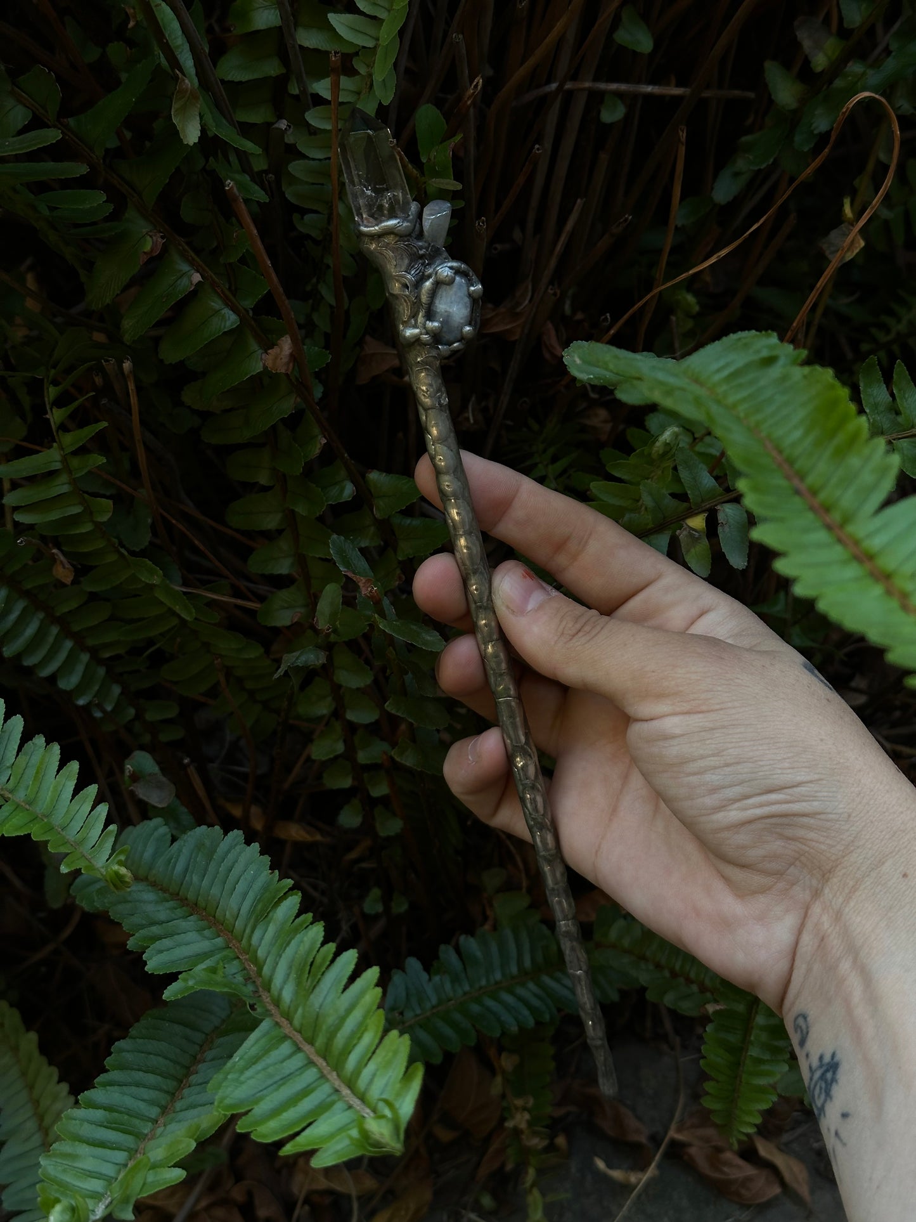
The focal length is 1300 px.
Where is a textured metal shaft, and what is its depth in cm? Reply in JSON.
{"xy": [507, 692], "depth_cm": 35.8}
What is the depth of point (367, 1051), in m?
0.259
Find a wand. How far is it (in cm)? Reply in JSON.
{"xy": [421, 344], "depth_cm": 32.6}
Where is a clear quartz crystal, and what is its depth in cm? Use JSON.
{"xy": [373, 171], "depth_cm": 30.8}
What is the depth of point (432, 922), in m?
0.427
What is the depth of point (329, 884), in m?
0.444
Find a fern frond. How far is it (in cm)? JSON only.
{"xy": [283, 985], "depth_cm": 28.3}
